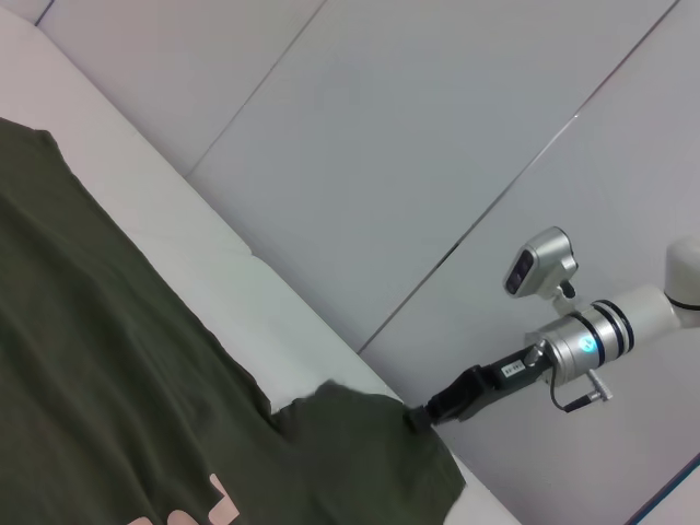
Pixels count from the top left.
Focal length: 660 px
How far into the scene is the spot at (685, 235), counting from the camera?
809 millimeters
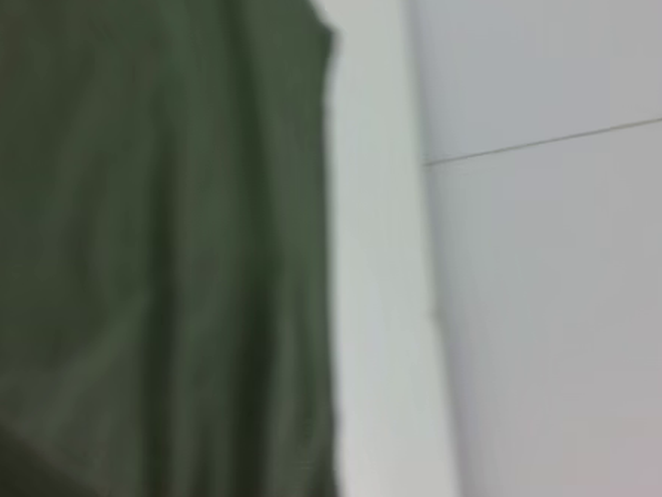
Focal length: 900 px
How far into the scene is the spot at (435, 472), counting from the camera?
786 millimeters
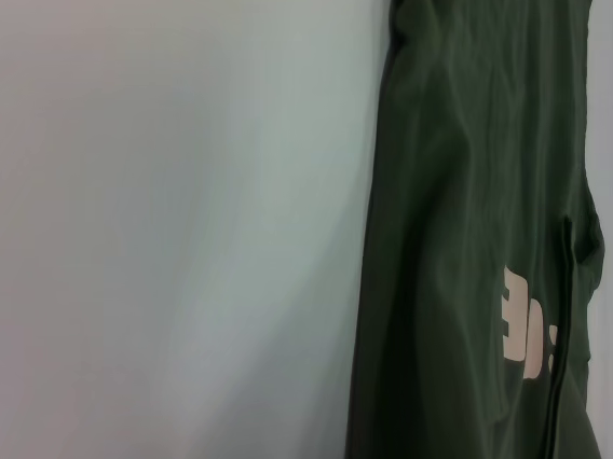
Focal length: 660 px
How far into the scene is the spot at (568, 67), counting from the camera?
553 millimeters
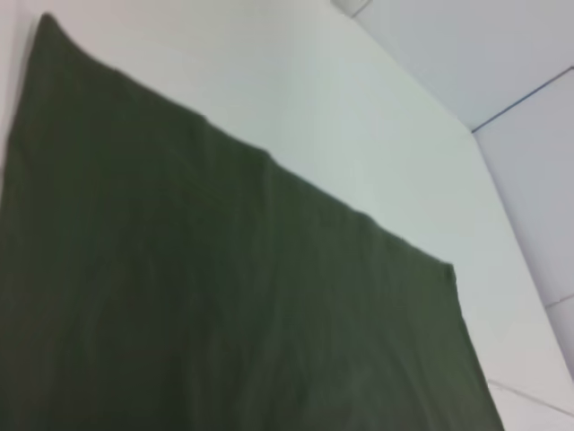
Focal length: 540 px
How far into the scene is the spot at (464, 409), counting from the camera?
515 millimeters
